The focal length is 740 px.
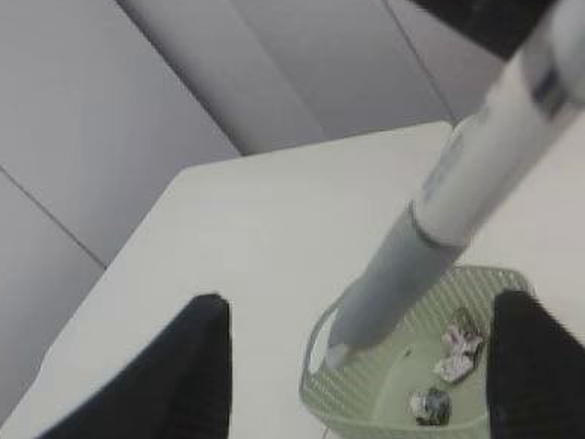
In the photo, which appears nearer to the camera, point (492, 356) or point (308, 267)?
point (492, 356)

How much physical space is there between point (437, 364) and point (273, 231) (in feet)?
1.357

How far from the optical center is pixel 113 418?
0.282 feet

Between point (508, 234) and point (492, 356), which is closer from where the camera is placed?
point (492, 356)

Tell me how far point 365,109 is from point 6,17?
2.084 ft

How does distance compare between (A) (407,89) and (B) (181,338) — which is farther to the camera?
(A) (407,89)

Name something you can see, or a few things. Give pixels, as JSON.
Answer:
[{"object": "basket", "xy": [382, 424]}]

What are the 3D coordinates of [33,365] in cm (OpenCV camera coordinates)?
(-41.8, 23.5, 127.8)

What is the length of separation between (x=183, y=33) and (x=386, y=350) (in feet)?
2.976

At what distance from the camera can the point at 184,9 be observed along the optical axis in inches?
54.77

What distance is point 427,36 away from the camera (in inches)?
44.08

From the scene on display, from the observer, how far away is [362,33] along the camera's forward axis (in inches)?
47.12

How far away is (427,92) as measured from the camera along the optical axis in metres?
1.214

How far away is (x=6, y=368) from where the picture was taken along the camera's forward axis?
1.248m

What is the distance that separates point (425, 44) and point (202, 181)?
0.453m

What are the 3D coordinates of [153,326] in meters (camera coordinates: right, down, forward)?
(-0.193, 0.147, 1.071)

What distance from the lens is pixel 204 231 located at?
1.177 metres

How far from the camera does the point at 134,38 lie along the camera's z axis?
57.41 inches
